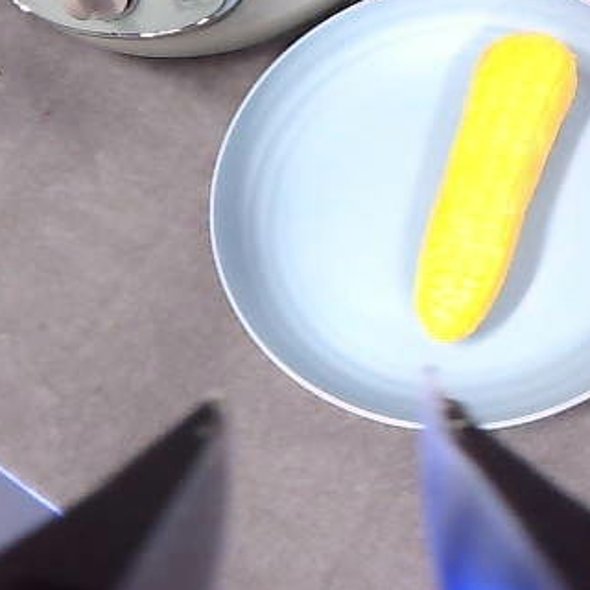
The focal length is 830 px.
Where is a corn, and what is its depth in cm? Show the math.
Pixel: (526, 74)
Opposite edges: (430, 334), (542, 33)
Span in pixels = sqrt((542 - 430)^2 + (334 - 33)^2) = 321 px
Actual span ≈ 13.1 cm
Distance = focal length * actual span / span in pixels = 830 * 13.1 / 321 = 33.9 cm
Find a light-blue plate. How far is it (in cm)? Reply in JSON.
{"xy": [338, 139], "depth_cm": 37.1}
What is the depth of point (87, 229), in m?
0.386
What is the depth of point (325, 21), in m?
0.370
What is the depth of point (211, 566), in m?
0.118
